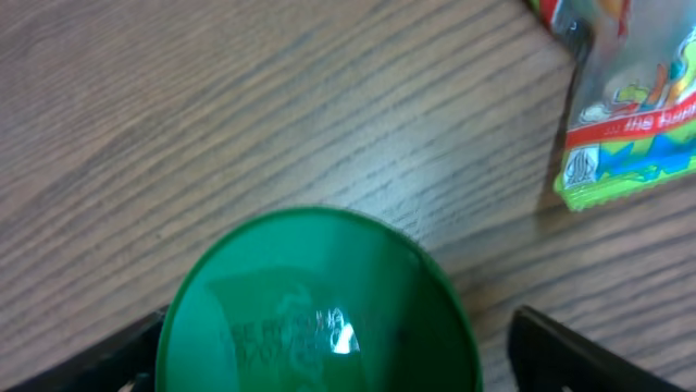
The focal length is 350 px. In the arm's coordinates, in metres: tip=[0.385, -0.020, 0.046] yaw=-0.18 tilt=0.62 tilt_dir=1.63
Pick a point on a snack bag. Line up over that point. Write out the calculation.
Snack bag: at (629, 37)
Going straight down, the gripper lands at: (344, 324)
Gap right in the image ≈ 0.086 m
Gap up in the image ≈ 0.083 m
Image right, in the arm's axes = (cos(yaw), sin(yaw)) = (cos(-0.18), sin(-0.18)) = (0.984, -0.179)
Image up, in the arm's axes = (-sin(yaw), cos(yaw)) = (0.179, 0.984)
Move = gap right * image right + gap up * image up = 0.086 * (0.984, -0.179) + 0.083 * (0.179, 0.984) = (0.099, 0.066) m
New position = tip + move = (0.385, -0.020) + (0.099, 0.066) = (0.484, 0.046) m
Length of the move = sqrt(0.099^2 + 0.066^2) = 0.119 m
Lined up to begin with (within 0.02 m)? 0.119 >= 0.02, so no
